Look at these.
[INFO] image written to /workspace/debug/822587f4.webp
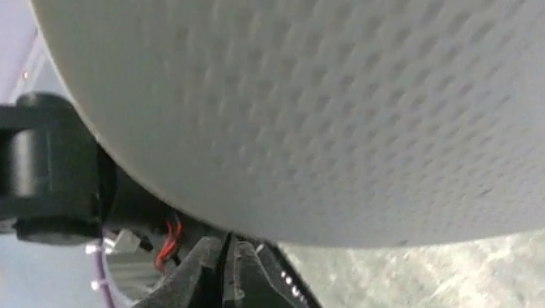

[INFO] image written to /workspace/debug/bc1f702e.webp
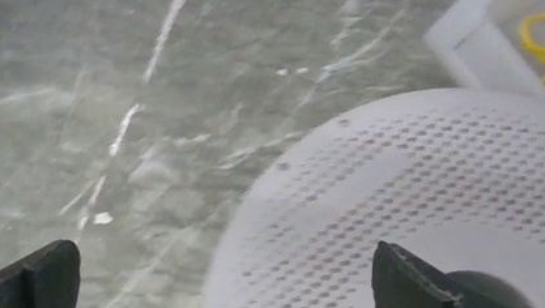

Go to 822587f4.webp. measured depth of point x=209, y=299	10.8 centimetres
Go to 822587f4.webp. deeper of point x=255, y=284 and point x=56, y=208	point x=56, y=208
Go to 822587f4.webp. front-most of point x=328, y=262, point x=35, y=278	point x=328, y=262
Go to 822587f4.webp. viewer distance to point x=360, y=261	32.2 centimetres
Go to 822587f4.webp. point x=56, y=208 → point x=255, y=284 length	24.1 centimetres
